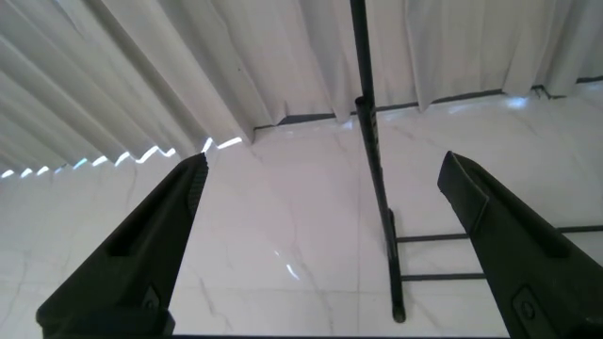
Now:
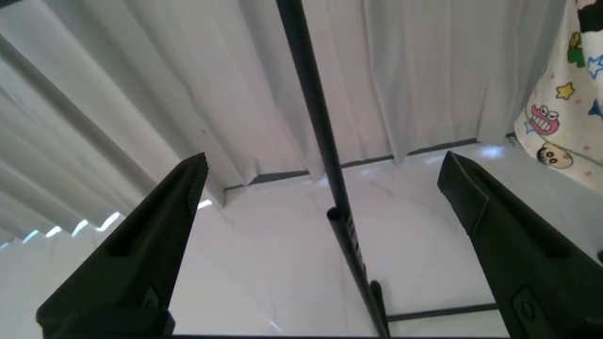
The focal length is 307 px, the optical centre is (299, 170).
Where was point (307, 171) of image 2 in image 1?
[334, 114]
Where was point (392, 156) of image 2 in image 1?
[417, 104]
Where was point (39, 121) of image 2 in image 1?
[95, 49]
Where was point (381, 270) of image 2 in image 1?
[395, 202]
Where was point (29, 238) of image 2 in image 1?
[79, 165]
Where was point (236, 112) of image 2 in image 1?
[271, 51]
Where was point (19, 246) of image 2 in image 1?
[70, 172]
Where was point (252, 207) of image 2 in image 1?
[280, 146]
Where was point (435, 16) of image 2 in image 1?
out of view
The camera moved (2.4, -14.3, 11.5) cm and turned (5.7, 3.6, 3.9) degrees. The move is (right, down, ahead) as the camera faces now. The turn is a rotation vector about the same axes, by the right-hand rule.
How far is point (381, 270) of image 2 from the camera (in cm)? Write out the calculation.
Match in image 1: (395, 202)
Lens distortion: small
With the camera's turn undone = (395, 202) rotated by (-5.7, -3.6, -3.9) degrees = (378, 226)
Disparity in y = 226 - 270 = -44 px
Pixels from centre = 226 - 170 = 56 px
Depth = (focal length * move down - pixels from centre * move ahead) / disparity = (307 * (-14.3) - 56 * 11.5) / (-44) = (-4390.1 - 644) / (-44) = -5034.1 / (-44) = 114.4 cm
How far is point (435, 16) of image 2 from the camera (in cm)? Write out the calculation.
Match in image 1: out of view, so can't triangulate
Depth by eye ~ 102.2 cm
